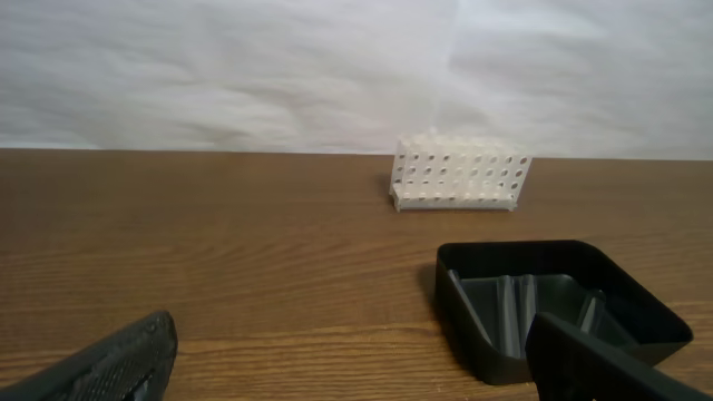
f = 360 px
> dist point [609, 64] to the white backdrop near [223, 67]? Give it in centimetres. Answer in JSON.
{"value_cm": 66.3}
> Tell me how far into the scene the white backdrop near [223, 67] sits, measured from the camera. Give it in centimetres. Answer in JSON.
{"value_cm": 55.1}
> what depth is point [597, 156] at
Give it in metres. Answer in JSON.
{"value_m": 0.737}
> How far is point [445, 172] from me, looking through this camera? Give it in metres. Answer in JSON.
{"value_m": 0.483}
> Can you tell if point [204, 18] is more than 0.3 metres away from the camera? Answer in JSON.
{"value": true}
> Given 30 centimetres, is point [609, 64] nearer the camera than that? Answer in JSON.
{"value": false}
